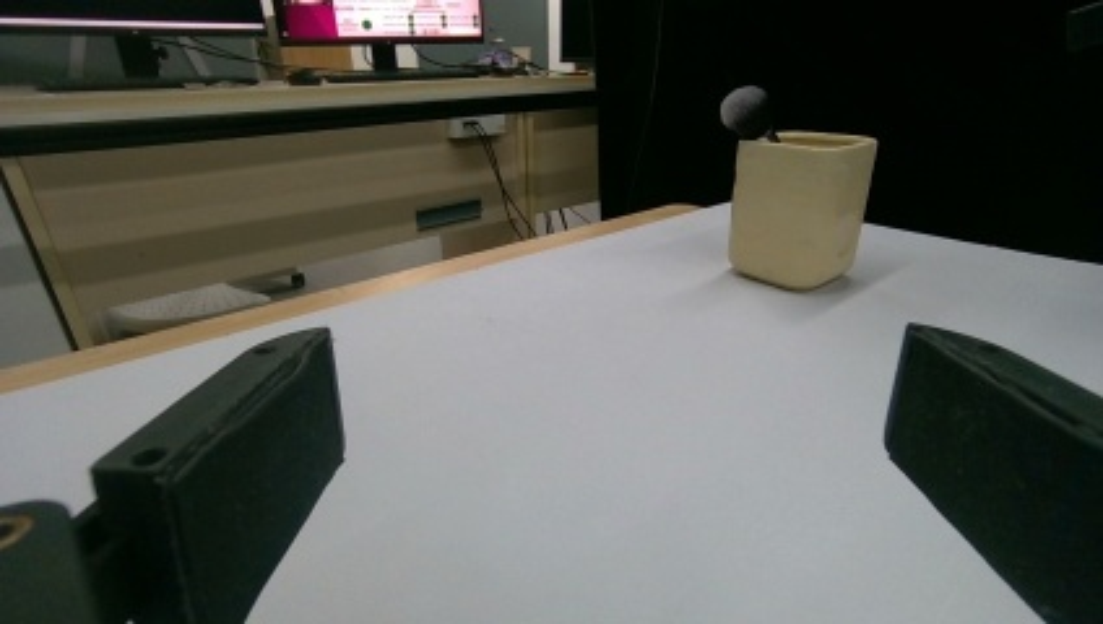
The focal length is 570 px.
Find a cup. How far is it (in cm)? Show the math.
Position in the image: (805, 175)
Endpoints: (731, 201), (861, 216)
Size in pixels = √((861 - 731)² + (216 - 201)²) = 131 px
Actual size ≈ 9.4 cm
Distance from the camera = focal length × actual size / size in pixels = 570 × 9.4 / 131 = 40.9 cm
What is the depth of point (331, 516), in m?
0.228
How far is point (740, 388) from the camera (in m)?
0.309
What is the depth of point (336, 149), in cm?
135.4
